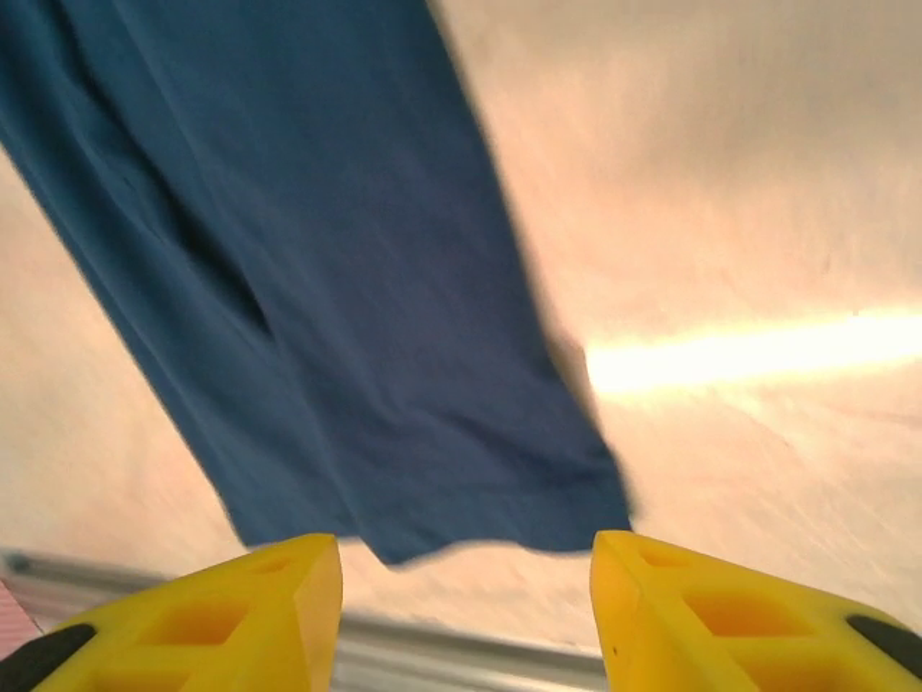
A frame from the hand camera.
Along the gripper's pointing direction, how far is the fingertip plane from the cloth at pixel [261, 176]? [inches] 5.2
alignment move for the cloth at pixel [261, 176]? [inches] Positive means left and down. 2.7, -1.6
